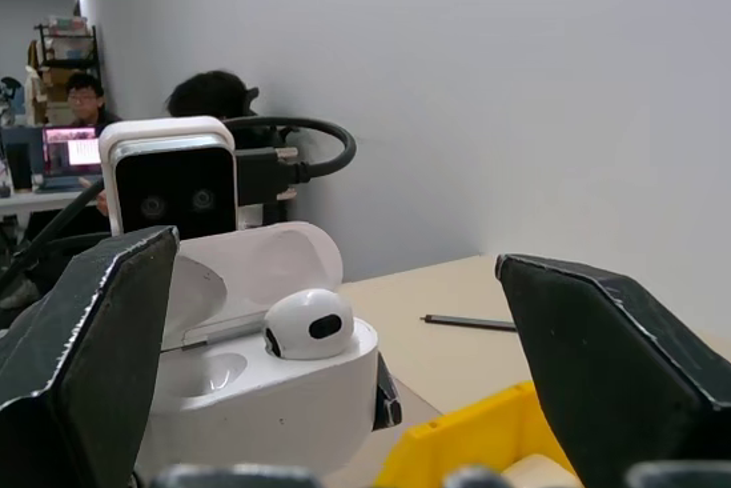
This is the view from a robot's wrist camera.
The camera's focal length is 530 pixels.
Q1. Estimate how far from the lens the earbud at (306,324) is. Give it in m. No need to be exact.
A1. 0.13 m

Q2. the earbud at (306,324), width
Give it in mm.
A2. 23 mm

